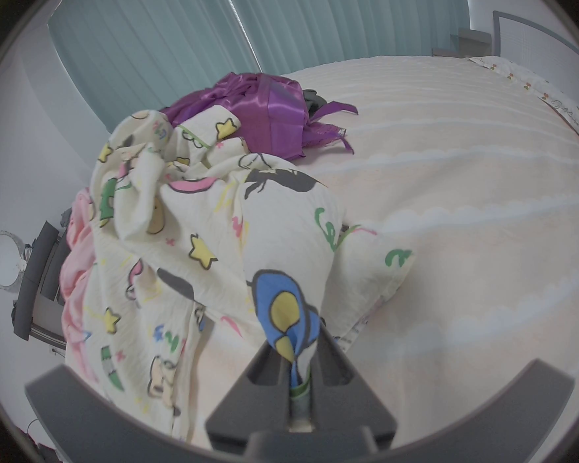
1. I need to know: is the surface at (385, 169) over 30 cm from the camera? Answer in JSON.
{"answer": false}
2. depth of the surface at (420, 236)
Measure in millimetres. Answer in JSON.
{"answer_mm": 96}
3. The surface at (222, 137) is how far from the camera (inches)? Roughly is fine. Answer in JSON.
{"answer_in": 6}
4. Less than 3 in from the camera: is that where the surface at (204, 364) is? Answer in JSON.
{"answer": false}
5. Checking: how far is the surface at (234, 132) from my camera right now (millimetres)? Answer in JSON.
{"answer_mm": 146}
